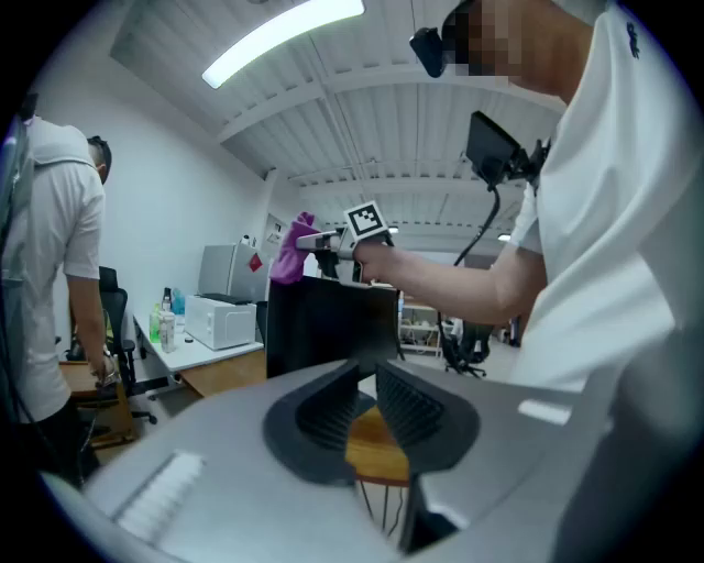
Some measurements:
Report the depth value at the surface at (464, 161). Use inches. 59.4 in from the camera.
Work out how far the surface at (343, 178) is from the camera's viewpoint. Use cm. Somewhere near 224.7 cm.
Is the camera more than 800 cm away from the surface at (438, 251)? No
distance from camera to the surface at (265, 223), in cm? 194.8 cm.
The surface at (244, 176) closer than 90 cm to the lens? No
